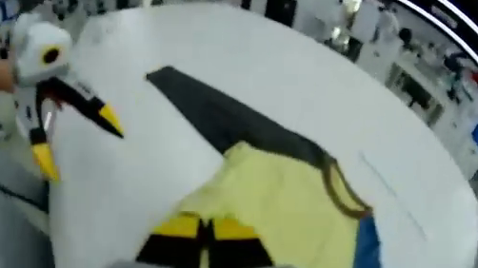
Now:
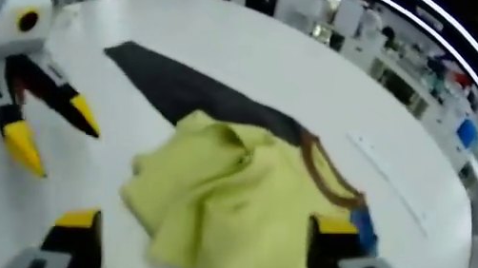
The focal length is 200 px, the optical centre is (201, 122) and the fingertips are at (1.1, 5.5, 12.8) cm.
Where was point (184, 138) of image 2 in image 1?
[231, 167]
